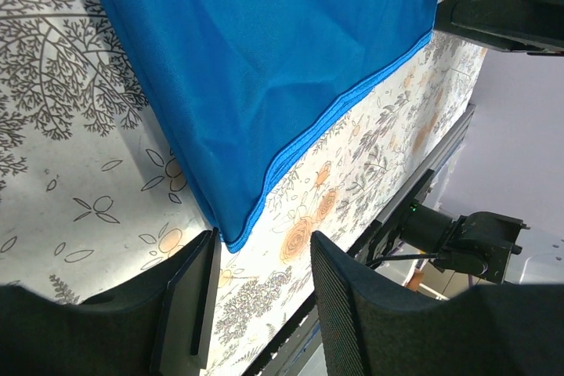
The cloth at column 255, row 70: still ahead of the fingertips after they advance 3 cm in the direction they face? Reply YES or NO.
YES

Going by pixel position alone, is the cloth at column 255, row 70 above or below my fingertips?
above

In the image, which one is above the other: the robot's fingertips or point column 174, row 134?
point column 174, row 134

